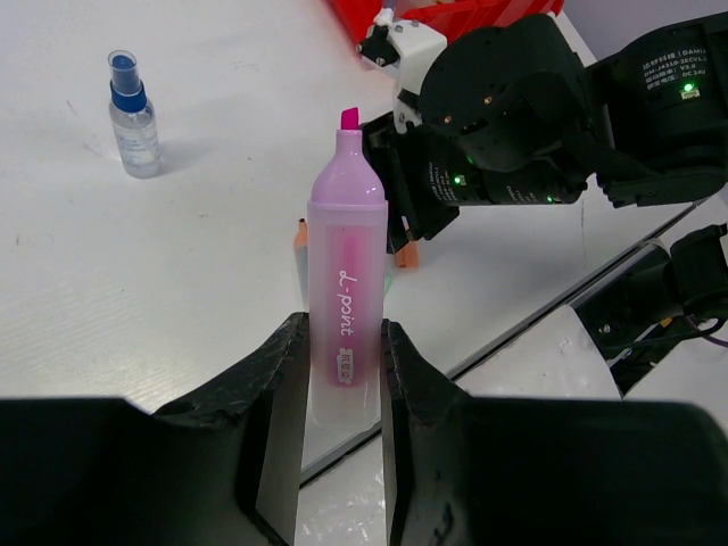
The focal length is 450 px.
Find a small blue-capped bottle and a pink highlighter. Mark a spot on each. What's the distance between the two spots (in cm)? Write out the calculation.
Small blue-capped bottle: at (130, 107), depth: about 31.8 cm
Pink highlighter: at (347, 204), depth: about 12.0 cm
Offset in the image plane: about 19.3 cm
Depth offset = 31.8 - 12.0 = 19.8 cm
Distance = sqrt(offset in the image plane^2 + depth offset^2) = sqrt(19.3^2 + 19.8^2) = 27.7 cm
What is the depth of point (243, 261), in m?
0.408
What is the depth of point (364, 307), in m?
0.132
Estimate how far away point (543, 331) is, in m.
0.493
